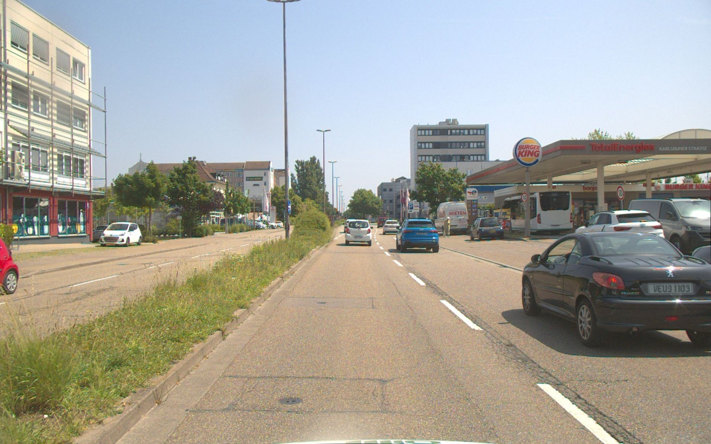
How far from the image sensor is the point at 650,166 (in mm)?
49943

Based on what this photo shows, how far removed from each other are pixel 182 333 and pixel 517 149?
1357 inches

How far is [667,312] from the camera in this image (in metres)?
6.34

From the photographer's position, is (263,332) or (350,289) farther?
(350,289)

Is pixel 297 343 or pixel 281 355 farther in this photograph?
pixel 297 343

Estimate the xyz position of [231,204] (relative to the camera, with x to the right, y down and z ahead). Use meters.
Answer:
(-15.15, -1.57, 69.79)

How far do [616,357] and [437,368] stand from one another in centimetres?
209

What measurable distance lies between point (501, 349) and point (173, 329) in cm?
398

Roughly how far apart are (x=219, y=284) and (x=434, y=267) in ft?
31.7

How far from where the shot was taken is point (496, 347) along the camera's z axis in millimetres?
7470

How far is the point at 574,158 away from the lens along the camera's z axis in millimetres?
40881

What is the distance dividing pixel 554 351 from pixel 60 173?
41261 mm

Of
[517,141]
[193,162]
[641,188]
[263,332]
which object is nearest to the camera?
[263,332]

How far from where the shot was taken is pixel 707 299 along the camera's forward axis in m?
6.40

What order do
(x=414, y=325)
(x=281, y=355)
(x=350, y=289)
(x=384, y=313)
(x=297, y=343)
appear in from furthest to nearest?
(x=350, y=289) > (x=384, y=313) > (x=414, y=325) > (x=297, y=343) > (x=281, y=355)

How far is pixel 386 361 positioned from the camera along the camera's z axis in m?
6.74

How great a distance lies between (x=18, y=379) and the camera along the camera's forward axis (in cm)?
413

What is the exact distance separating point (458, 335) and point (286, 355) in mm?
2647

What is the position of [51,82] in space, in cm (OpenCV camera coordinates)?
(-2062, -860, 3975)

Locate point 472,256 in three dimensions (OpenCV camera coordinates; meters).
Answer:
(4.92, 1.60, 26.41)

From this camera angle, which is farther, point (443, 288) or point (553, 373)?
point (443, 288)

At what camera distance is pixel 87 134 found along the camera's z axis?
149 feet

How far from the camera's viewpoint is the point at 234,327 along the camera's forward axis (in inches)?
325
